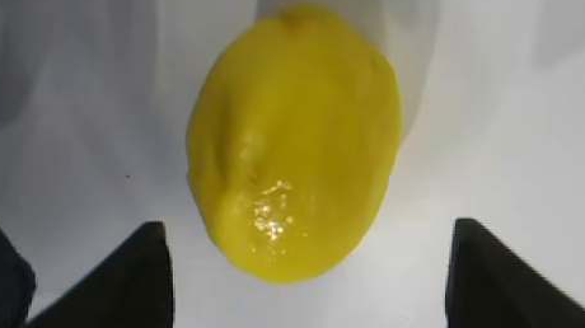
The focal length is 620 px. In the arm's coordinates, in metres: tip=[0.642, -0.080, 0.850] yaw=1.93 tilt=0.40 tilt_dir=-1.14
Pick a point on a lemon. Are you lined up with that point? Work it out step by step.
Lemon: at (293, 141)
Going straight down, the gripper lands at: (345, 198)
Gap right in the image ~ -0.012 m
Gap up in the image ~ 0.013 m
Image right, in the arm's axes = (cos(yaw), sin(yaw)) = (cos(1.93), sin(1.93)) = (-0.352, 0.936)
Image up, in the arm's axes = (-sin(yaw), cos(yaw)) = (-0.936, -0.352)
Move = gap right * image right + gap up * image up = -0.012 * (-0.352, 0.936) + 0.013 * (-0.936, -0.352) = (-0.008, -0.016) m
Target = tip + move = (0.642, -0.080) + (-0.008, -0.016) = (0.634, -0.096) m
Distance to move = sqrt((-0.008)**2 + (-0.016)**2) = 0.018 m
Lined up (within 0.02 m)? 0.018 < 0.02, so yes
